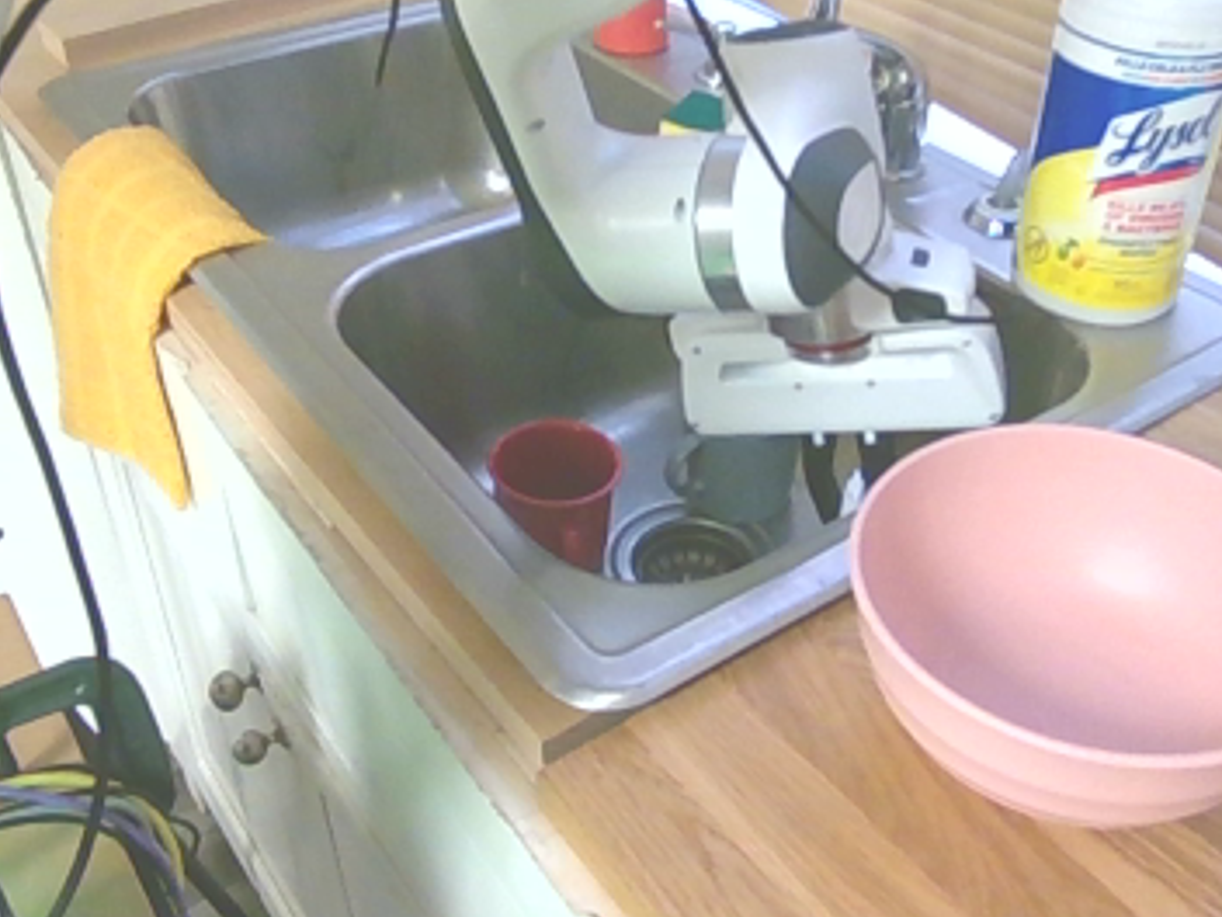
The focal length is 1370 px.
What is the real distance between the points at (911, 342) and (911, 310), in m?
0.023
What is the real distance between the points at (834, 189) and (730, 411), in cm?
23.0
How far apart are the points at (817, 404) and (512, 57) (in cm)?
33.5
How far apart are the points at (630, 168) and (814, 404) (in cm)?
22.0
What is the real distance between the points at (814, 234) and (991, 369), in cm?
18.7
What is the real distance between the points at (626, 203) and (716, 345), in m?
0.172
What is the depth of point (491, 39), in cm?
59.3
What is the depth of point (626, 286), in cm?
71.3
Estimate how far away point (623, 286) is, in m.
0.714
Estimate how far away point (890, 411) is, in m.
0.831
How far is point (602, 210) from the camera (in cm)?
70.1
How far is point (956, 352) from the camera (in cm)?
79.5
